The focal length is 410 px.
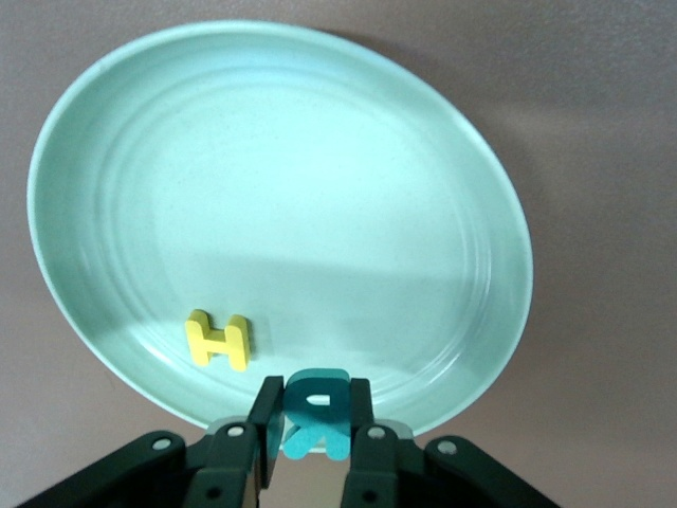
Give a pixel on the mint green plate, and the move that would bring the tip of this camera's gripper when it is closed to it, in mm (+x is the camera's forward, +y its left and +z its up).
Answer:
[159,138], offset (-8, 60, 109)

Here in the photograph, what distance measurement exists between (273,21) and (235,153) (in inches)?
1.92

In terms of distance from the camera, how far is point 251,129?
0.505 feet

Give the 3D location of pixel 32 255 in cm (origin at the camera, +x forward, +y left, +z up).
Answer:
(20.6, 15.7, 0.2)

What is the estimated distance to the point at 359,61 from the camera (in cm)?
12.2

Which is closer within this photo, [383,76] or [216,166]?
[383,76]

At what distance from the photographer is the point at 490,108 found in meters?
0.146

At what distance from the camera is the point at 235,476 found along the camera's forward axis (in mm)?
90

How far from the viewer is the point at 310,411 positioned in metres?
0.147

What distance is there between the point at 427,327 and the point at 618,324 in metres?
0.087

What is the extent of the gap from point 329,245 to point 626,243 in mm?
123

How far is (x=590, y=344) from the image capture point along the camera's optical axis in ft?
0.640

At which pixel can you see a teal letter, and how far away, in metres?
[315,413], 0.147 metres

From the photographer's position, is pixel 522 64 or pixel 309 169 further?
pixel 309 169

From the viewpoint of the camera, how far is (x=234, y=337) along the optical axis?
7.88 inches

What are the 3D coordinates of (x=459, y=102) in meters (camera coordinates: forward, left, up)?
(0.146, -0.042, 0.056)

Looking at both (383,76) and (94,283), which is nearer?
(383,76)

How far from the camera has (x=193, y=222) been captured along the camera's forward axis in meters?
0.178

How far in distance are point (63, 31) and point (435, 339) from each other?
196mm
